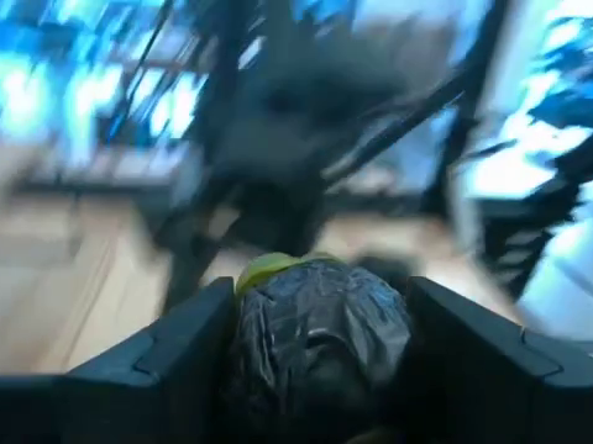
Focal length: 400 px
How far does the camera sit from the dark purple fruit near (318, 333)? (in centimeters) That's 8.2 centimeters.
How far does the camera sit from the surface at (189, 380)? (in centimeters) That's 6.8 centimeters.
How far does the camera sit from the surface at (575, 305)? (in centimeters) That's 207.2 centimeters.
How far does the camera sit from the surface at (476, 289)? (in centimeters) That's 51.2 centimeters.
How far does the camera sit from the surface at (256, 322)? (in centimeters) That's 8.7 centimeters.
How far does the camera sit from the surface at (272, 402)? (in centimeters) That's 7.4 centimeters.
